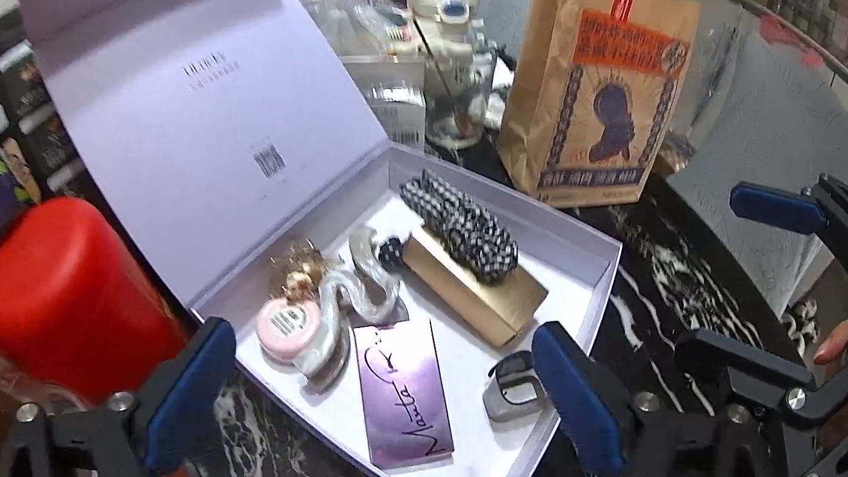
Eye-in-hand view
**Question:** If I nudge the red canister closer to the black-and-white checked fabric scrunchie, which way does it travel in the photo, right or left?
**Answer:** Right

**Question:** If a robot used the red canister's position as its estimate of where the black-and-white checked fabric scrunchie is, which way would that estimate be off in the image, right or left?
**Answer:** Left

**Question:** If a background remover erased everything farther away than the nearer of the red canister and the black-and-white checked fabric scrunchie, would the red canister be erased?
**Answer:** No

**Question:** Suppose two copies of the lilac box @ (210, 110) slid sideways at the same speed in opposite directions. Which way, left or right, is the one that exits the photo last going?
**Answer:** Right

**Question:** Relative to the lilac box @ (210, 110), is the camera's pointing error a leftward one?
**Answer:** No

